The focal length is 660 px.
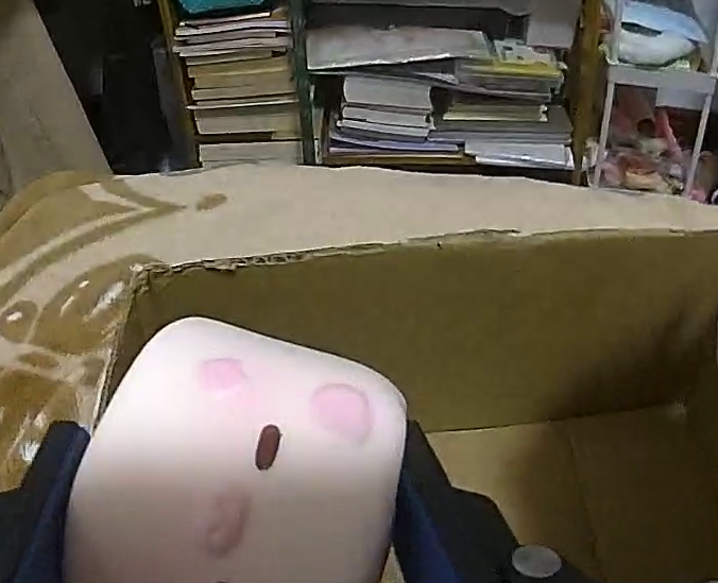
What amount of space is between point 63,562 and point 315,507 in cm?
4.0

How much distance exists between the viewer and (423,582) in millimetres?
92

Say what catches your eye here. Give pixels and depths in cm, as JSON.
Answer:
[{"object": "pink cube plush", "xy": [233, 542], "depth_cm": 9.0}, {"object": "cardboard box", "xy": [457, 340], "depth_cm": 24.3}]

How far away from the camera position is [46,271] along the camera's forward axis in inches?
16.03

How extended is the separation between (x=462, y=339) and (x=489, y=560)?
16.1 centimetres

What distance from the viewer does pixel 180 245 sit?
417mm

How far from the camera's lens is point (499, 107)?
1053 millimetres

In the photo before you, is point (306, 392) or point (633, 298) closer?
point (306, 392)

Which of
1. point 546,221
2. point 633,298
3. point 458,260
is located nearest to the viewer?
point 458,260

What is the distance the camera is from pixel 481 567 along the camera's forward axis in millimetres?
83

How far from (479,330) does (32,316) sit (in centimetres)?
27.8

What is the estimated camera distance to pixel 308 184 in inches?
18.34

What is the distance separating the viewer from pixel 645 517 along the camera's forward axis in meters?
0.253

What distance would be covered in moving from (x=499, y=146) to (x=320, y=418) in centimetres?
103.1

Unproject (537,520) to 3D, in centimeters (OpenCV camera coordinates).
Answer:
(7.7, 9.4, 25.5)

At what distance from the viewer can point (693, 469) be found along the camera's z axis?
0.880 ft

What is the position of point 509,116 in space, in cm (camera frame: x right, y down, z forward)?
(26.0, -28.9, 106.0)

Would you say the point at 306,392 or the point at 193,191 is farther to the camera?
the point at 193,191
